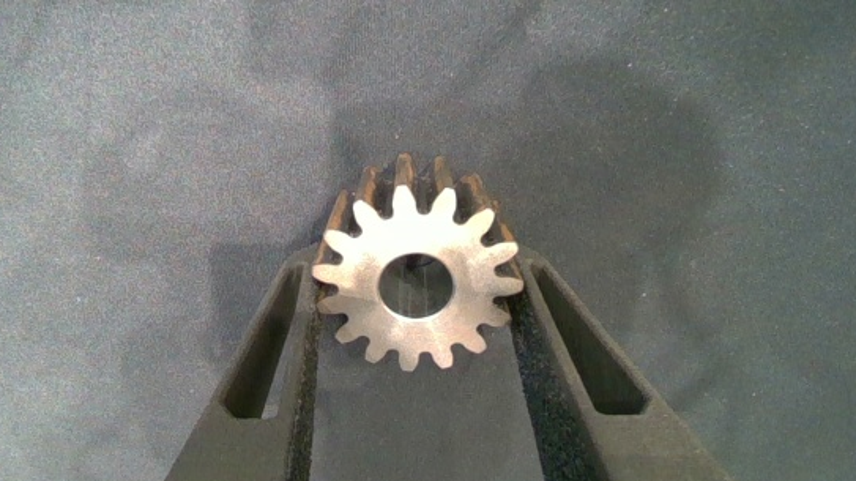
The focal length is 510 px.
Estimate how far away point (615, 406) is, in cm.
8.2
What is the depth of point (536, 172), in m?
0.112
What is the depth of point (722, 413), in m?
0.139
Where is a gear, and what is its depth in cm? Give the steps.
Position in the image: (413, 234)
Endpoints: (321, 281), (495, 273)
Span in pixels = sqrt((495 - 321)^2 + (281 - 273)^2) = 174 px
Physical span ≈ 3.5 cm
Depth = focal length * physical span / span in pixels = 510 * 3.5 / 174 = 10.3 cm
